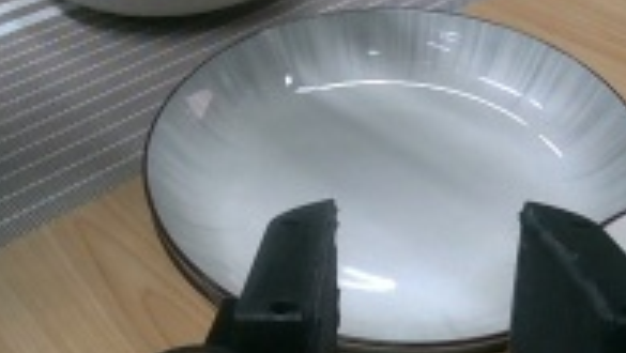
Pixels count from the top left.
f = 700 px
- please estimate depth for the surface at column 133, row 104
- approx. 34.1 cm
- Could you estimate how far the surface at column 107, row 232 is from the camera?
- approx. 27.7 cm
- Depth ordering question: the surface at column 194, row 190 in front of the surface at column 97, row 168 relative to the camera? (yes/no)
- yes
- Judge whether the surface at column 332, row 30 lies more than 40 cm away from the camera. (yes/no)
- no
